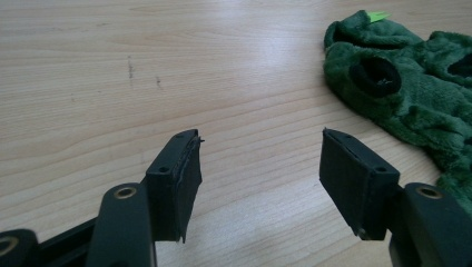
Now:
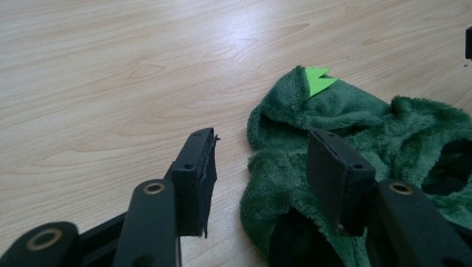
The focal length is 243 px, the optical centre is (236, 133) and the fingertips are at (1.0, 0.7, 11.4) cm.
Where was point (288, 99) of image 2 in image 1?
[354, 24]
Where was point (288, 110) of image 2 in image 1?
[354, 29]
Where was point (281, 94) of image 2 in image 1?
[348, 23]
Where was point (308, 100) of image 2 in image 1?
[369, 24]
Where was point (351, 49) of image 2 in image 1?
[398, 15]
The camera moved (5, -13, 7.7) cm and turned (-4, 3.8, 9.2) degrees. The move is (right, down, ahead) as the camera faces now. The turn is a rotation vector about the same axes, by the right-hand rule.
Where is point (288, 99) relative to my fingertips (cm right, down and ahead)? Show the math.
Match in image 1: (354, 24)
Lens distortion: small
Without the rotation = (354, 24) rotated by (4, -3.8, -9.2) degrees = (318, -10)
Shift in y = -10 - 99 = -109 px
Pixels from centre = -10 - 133 = -143 px
Depth = (focal length * move down - pixels from centre * move ahead) / shift = (243 * (-13) - (-143) * 7.7) / (-109) = (-3159 - (-1101.1)) / (-109) = -2057.9 / (-109) = 18.9 cm
Right of the camera = (x - centre x) * depth / focal length = (288 - 236) * 18.9 / 243 = 4.0 cm
Down from the camera = (y - centre y) * depth / focal length = (99 - 133) * 18.9 / 243 = -2.6 cm
Offset = (right, down, depth) - fingertips = (4.0, -2.6, 18.9) - (1.0, 0.7, 11.4) = (3.0, -3.3, 7.5) cm
Would closing now pinch that exact spot? no
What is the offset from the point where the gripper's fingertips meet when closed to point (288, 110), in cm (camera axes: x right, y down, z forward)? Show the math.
Match in image 1: (354, 29)
Lens distortion: small
Without the rotation = (354, 29) rotated by (4, -3.8, -9.2) degrees = (319, -5)
Shift in y = -5 - 110 = -115 px
Pixels from centre = -5 - 133 = -138 px
Depth = (focal length * move down - pixels from centre * move ahead) / shift = (243 * (-13) - (-138) * 7.7) / (-115) = (-3159 - (-1062.6)) / (-115) = -2096.4 / (-115) = 18.2 cm
Right of the camera = (x - centre x) * depth / focal length = (288 - 236) * 18.2 / 243 = 3.9 cm
Down from the camera = (y - centre y) * depth / focal length = (110 - 133) * 18.2 / 243 = -1.7 cm
Offset = (right, down, depth) - fingertips = (3.9, -1.7, 18.2) - (1.0, 0.7, 11.4) = (2.9, -2.4, 6.8) cm
Would closing now pinch that exact spot? no
